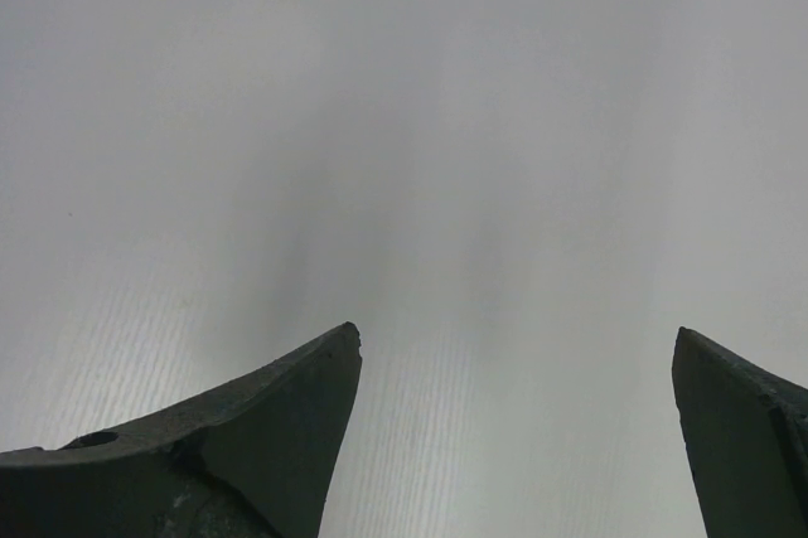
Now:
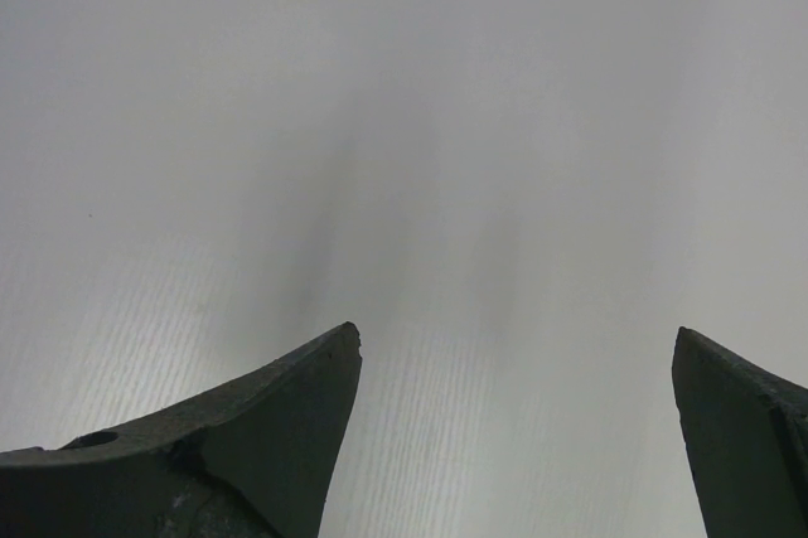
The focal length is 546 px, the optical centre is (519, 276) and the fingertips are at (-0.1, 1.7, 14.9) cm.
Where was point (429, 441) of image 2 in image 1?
[415, 428]
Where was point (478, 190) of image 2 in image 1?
[460, 190]
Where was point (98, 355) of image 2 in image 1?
[84, 352]
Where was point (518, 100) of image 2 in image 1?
[499, 99]
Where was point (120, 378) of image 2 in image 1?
[106, 374]
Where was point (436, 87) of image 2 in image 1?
[418, 87]
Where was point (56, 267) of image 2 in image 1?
[38, 266]
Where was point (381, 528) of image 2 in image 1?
[369, 515]
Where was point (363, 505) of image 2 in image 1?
[351, 493]
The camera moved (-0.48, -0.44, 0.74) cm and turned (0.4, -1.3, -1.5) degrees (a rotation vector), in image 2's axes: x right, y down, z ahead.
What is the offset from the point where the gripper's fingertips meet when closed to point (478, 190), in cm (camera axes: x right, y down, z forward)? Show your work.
Match in image 1: (460, 190)
Lens distortion: small
Corrected for the turn = (460, 190) rotated by (-0.4, 1.3, 1.5) degrees = (475, 193)
Shift in x = 475 − 478 = -3 px, too small to triangulate
Depth ≈ 33.5 cm
Right of the camera = (x − centre x) × depth ÷ focal length = (478 − 519) × 33.5 ÷ 546 = -2.5 cm
Down from the camera = (y − centre y) × depth ÷ focal length = (190 − 276) × 33.5 ÷ 546 = -5.3 cm
Offset = (right, down, depth) − fingertips = (-2.5, -5.3, 33.5) − (-0.1, 1.7, 14.9) = (-2.4, -7.0, 18.6) cm
Between the fingers? no
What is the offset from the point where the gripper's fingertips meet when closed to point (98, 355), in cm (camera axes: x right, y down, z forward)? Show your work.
Match in image 1: (84, 352)
Lens distortion: small
Corrected for the turn = (84, 352) rotated by (-0.4, 1.3, 1.5) degrees = (102, 343)
Shift in y = 343 − 355 = -12 px
Pixels from centre = 343 − 276 = 67 px
Depth = (focal length × move down − pixels from centre × move ahead) ÷ shift = (546 × (-0.44) − 67 × 0.74) ÷ (-12) = (-240.24 − 49.58) ÷ (-12) = -289.82 ÷ (-12) = 24.2 cm
Right of the camera ≈ -18.9 cm
Down from the camera ≈ 3.6 cm
Offset = (right, down, depth) − fingertips = (-18.9, 3.6, 24.2) − (-0.1, 1.7, 14.9) = (-18.8, 1.9, 9.3) cm
Between the fingers? no
